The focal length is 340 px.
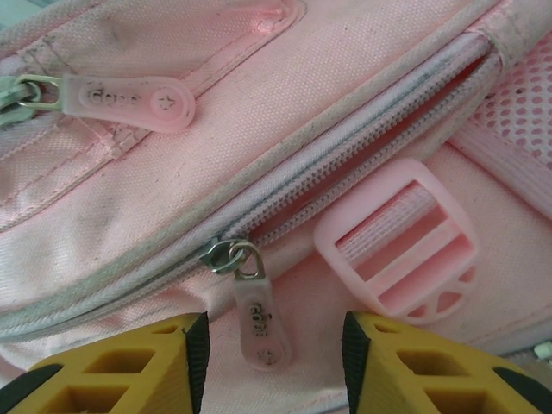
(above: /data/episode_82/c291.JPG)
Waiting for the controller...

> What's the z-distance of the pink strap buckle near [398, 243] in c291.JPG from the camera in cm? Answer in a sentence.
The distance from the camera to the pink strap buckle near [398, 243] in c291.JPG is 8.6 cm.
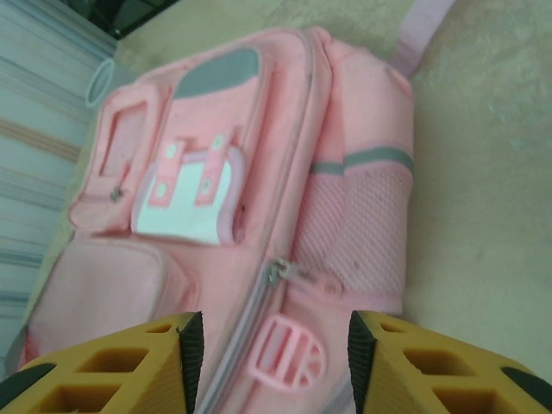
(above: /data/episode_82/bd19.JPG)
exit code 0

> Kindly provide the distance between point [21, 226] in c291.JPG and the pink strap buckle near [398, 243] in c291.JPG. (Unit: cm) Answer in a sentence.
The 3D distance between point [21, 226] in c291.JPG and the pink strap buckle near [398, 243] in c291.JPG comes to 11.0 cm.
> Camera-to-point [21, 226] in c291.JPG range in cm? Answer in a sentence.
Point [21, 226] in c291.JPG appears at a camera distance of 10.2 cm.
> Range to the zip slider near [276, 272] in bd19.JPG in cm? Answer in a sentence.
From the lens, the zip slider near [276, 272] in bd19.JPG is about 18.9 cm away.
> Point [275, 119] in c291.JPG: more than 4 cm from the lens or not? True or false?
true
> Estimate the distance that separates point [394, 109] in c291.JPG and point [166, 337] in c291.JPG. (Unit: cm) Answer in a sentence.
The Euclidean distance from point [394, 109] in c291.JPG to point [166, 337] in c291.JPG measures 7.5 cm.
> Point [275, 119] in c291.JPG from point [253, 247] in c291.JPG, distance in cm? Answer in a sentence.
The distance from point [275, 119] in c291.JPG to point [253, 247] in c291.JPG is 3.3 cm.
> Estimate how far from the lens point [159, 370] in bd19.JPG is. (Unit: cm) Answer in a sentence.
From the lens, point [159, 370] in bd19.JPG is about 6.2 cm away.
